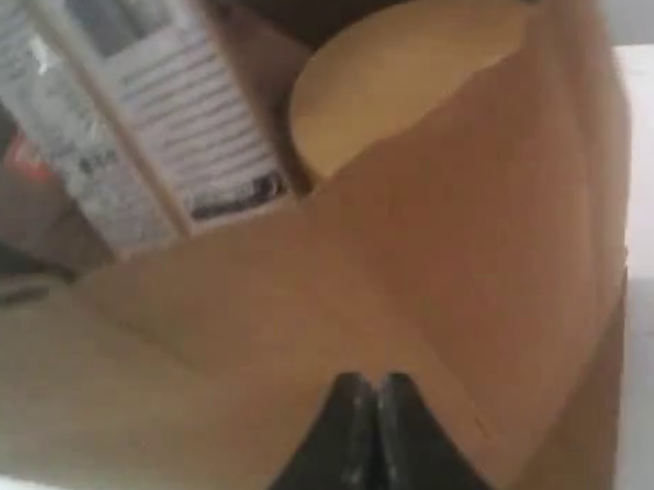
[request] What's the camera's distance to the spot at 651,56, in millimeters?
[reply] 527 millimeters
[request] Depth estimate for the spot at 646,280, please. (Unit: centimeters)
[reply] 39.2 centimeters
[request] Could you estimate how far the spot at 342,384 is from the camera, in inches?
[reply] 4.4 inches
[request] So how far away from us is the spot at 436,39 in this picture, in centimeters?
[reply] 20.6 centimeters
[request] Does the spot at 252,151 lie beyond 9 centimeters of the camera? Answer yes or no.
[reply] yes
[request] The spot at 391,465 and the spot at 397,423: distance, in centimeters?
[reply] 1.0 centimeters
